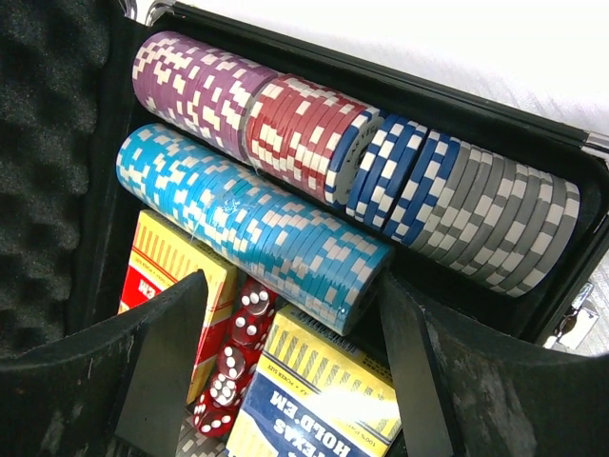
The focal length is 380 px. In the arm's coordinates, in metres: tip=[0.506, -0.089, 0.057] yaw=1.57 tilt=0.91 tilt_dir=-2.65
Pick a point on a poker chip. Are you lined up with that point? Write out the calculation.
Poker chip: pixel (267, 230)
Going straight down, the gripper lands at: (291, 279)
Offset right in the picture ≈ -0.007 m
Offset up in the picture ≈ 0.020 m
Picture right, in the arm's axes = (cos(yaw), sin(yaw)) = (cos(1.57), sin(1.57)) = (0.001, 1.000)
Picture up, in the arm's axes = (-sin(yaw), cos(yaw)) = (-1.000, 0.001)
Move = offset right × picture right + offset up × picture up = -0.007 × (0.001, 1.000) + 0.020 × (-1.000, 0.001) = (-0.020, -0.007) m
New position = tip + move = (0.506, -0.089) + (-0.020, -0.007) = (0.486, -0.096) m
Length of the move = √((-0.020)² + (-0.007)²) = 0.021 m
Lined up (within 0.02 m)? 0.021 ≥ 0.02, so no
